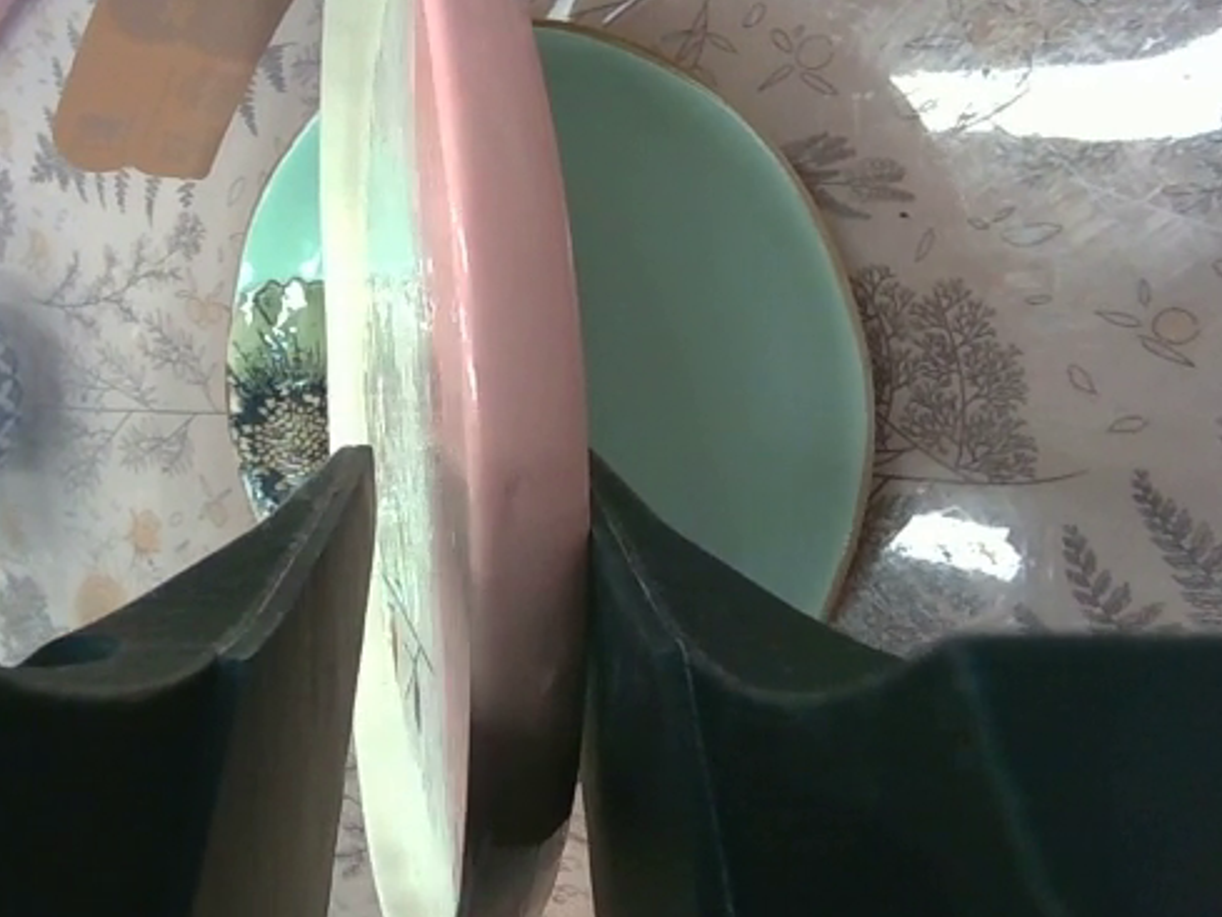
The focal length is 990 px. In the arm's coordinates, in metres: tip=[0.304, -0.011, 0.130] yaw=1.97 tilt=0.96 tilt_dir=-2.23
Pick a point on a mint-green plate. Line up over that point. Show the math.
Mint-green plate: pixel (730, 381)
Spot straight below the gripper: (701, 402)
Gap right in the picture ≈ 0.006 m
Gap up in the picture ≈ 0.005 m
Picture right, in the arm's axes = (cos(yaw), sin(yaw)) = (cos(1.97), sin(1.97)) = (-0.389, 0.921)
Picture up, in the arm's axes = (-sin(yaw), cos(yaw)) = (-0.921, -0.389)
Move = gap right * picture right + gap up * picture up = 0.006 * (-0.389, 0.921) + 0.005 * (-0.921, -0.389) = (-0.007, 0.004) m
New position = tip + move = (0.304, -0.011) + (-0.007, 0.004) = (0.297, -0.007) m
Length of the move = sqrt((-0.007)^2 + 0.004^2) = 0.008 m
Lined up to begin with (within 0.02 m)? 0.008 < 0.02, so yes
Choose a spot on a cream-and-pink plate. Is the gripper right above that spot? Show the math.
Cream-and-pink plate: pixel (448, 251)
Spot straight below the gripper: (701, 402)
Gap right in the picture ≈ 0.020 m, ignoring height (the point only appears left of the landing spot because of the viewpoint)
Gap up in the picture ≈ 0.032 m
Picture right, in the arm's axes = (cos(yaw), sin(yaw)) = (cos(1.97), sin(1.97)) = (-0.389, 0.921)
Picture up, in the arm's axes = (-sin(yaw), cos(yaw)) = (-0.921, -0.389)
Move = gap right * picture right + gap up * picture up = 0.020 * (-0.389, 0.921) + 0.032 * (-0.921, -0.389) = (-0.037, 0.006) m
New position = tip + move = (0.304, -0.011) + (-0.037, 0.006) = (0.267, -0.005) m
Length of the move = sqrt((-0.037)^2 + 0.006^2) = 0.037 m
Lined up (within 0.02 m)? 0.037 >= 0.02, so no
